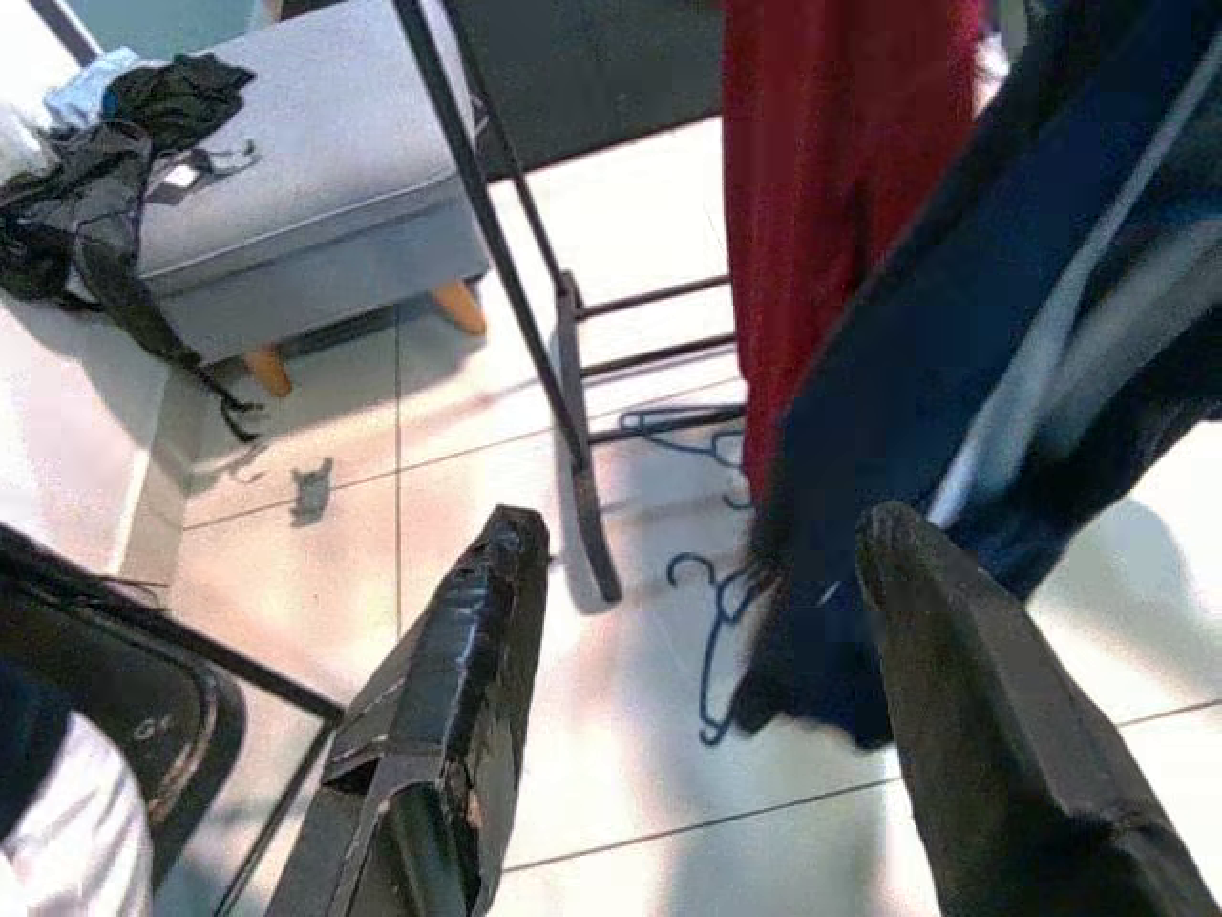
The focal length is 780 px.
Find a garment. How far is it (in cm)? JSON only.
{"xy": [180, 100], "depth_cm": 101.2}
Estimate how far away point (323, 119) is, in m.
0.969
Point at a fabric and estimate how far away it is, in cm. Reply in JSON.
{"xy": [73, 106], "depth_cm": 102.7}
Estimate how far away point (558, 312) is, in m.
1.059
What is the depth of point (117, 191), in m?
0.928
